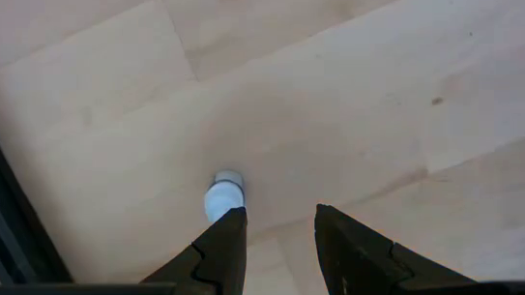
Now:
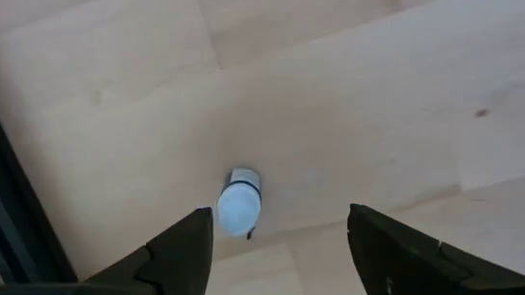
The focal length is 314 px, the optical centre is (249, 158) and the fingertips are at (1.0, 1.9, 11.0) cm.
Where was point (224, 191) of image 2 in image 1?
[208, 190]
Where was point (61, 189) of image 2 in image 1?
[58, 204]
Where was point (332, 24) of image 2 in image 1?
[295, 34]
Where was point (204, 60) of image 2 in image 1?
[182, 76]
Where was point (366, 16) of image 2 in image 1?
[324, 25]
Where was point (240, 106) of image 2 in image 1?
[218, 115]
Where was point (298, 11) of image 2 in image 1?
[264, 25]
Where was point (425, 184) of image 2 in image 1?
[394, 170]
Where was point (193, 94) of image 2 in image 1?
[175, 107]
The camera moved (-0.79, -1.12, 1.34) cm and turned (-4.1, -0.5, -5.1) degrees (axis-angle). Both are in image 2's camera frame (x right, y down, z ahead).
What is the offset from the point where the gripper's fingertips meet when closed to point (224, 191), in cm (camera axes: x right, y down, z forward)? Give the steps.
In image 1: (208, 190)
Lens distortion: small
Without the rotation = (208, 190) rotated by (4.1, 0.5, 5.1) degrees = (209, 164)
Shift in y = 164 - 191 = -27 px
Pixels from centre = 164 - 158 = 6 px
Depth = (focal length · move down - pixels from centre · move ahead) / shift = (314 · (-1.12) - 6 · 1.34) / (-27) = (-351.68 - 8.04) / (-27) = -359.72 / (-27) = 13.3 cm
Right of the camera = (x - centre x) · depth / focal length = (224 - 249) · 13.3 / 314 = -1.1 cm
Down from the camera = (y - centre y) · depth / focal length = (191 - 158) · 13.3 / 314 = 1.4 cm
From the fingertips = (right, down, depth) - fingertips = (-1.1, 1.4, 13.3) - (1.0, 1.9, 11.0) = (-2.1, -0.5, 2.3) cm
Is that point where the fingertips would close? no
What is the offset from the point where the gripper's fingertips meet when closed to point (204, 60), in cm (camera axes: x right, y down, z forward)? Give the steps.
In image 1: (182, 76)
Lens distortion: small
Without the rotation = (182, 76) rotated by (4.1, 0.5, 5.1) degrees = (192, 46)
Shift in y = 46 - 60 = -14 px
Pixels from centre = 46 - 158 = -112 px
Depth = (focal length · move down - pixels from centre · move ahead) / shift = (314 · (-1.12) - (-112) · 1.34) / (-14) = (-351.68 - (-150.08)) / (-14) = -201.6 / (-14) = 14.4 cm
Right of the camera = (x - centre x) · depth / focal length = (204 - 249) · 14.4 / 314 = -2.1 cm
Down from the camera = (y - centre y) · depth / focal length = (60 - 158) · 14.4 / 314 = -4.5 cm
From the fingertips = (right, down, depth) - fingertips = (-2.1, -4.5, 14.4) - (1.0, 1.9, 11.0) = (-3.1, -6.4, 3.4) cm
Is that point where the fingertips would close? no
